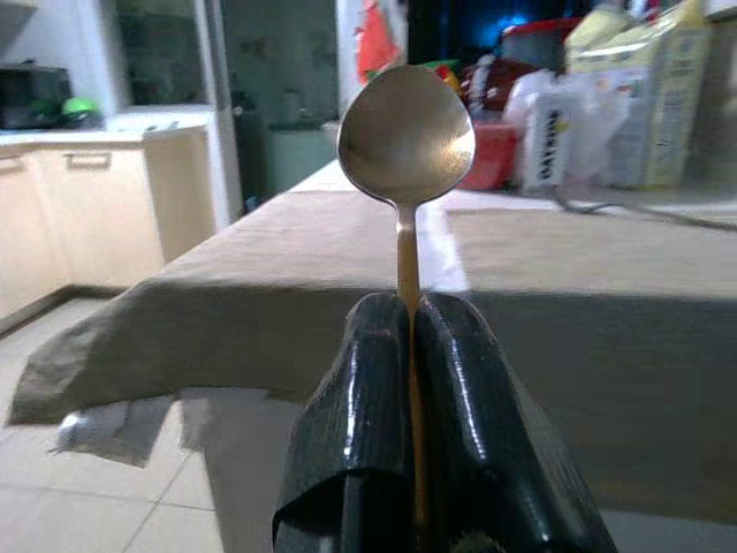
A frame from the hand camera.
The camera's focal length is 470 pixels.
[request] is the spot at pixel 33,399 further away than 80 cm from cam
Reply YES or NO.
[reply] NO
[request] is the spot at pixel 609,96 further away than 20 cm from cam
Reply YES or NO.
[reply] YES
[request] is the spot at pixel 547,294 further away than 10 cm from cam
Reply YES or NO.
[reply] YES
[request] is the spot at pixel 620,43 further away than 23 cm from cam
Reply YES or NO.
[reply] YES
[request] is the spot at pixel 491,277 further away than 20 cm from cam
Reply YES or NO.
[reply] YES
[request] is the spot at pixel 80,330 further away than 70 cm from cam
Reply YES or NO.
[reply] NO
